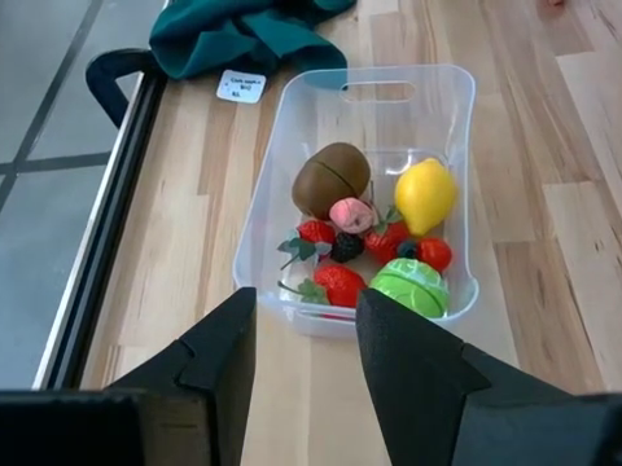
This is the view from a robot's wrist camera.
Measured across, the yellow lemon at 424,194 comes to 2 in.
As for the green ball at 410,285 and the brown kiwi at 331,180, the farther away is the brown kiwi.
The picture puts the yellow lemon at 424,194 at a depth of 11 in.
